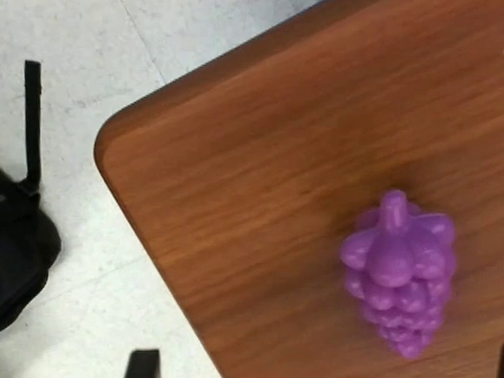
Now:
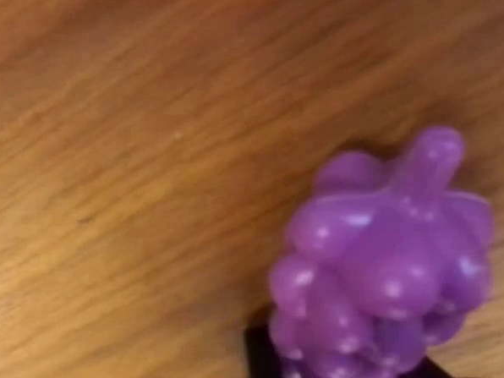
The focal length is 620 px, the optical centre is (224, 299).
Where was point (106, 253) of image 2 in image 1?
[311, 216]
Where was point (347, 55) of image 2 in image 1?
[479, 111]
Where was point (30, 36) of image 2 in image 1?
[313, 83]
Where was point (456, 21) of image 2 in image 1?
out of view
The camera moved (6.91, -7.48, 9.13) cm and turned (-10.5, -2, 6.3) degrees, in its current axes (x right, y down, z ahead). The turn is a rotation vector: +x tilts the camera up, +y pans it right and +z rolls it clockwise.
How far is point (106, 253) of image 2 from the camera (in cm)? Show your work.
Same point in image 1: (311, 216)
Lens distortion: small
Corrected for the turn = (311, 216) rotated by (10.5, 2, -6.3) degrees = (321, 85)
Disparity in x = 321 - 106 = 215 px
Pixels from centre = 321 - 224 = 97 px
Depth = (focal length * move right - pixels from centre * move ahead) / disparity = (620 * 6.91 - 97 * 9.13) / 215 = (4284.2 - 885.61) / 215 = 3398.59 / 215 = 15.8 cm
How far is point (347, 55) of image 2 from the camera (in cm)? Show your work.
Same point in image 1: (479, 111)
Lens distortion: small
Corrected for the turn = (479, 111) rotated by (10.5, 2, -6.3) degrees = (496, -58)
Disparity in x = 496 - 347 = 149 px
Pixels from centre = 496 - 224 = 272 px
Depth = (focal length * move right - pixels from centre * move ahead) / disparity = (620 * 6.91 - 272 * 9.13) / 149 = (4284.2 - 2483.36) / 149 = 1800.84 / 149 = 12.1 cm
